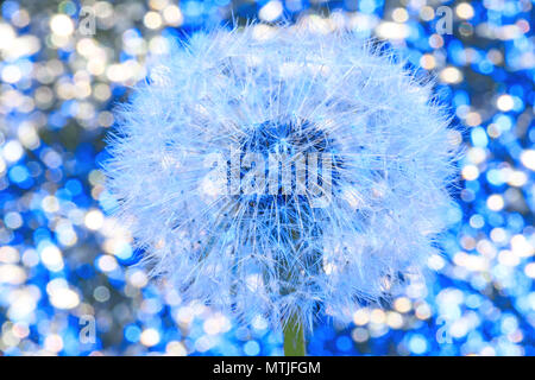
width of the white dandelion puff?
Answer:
44 millimetres
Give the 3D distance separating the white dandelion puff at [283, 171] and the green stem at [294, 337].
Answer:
27 millimetres
